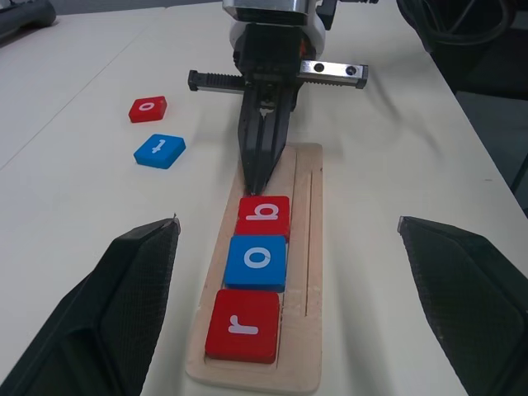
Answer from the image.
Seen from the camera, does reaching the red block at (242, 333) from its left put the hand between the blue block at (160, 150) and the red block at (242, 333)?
Yes.
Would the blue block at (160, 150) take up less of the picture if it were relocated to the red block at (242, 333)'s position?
No.
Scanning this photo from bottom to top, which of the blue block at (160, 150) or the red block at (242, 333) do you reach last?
The blue block.
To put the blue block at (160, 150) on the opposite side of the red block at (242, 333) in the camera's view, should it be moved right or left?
Right.
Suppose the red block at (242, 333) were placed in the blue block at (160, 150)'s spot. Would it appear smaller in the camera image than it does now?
Yes.
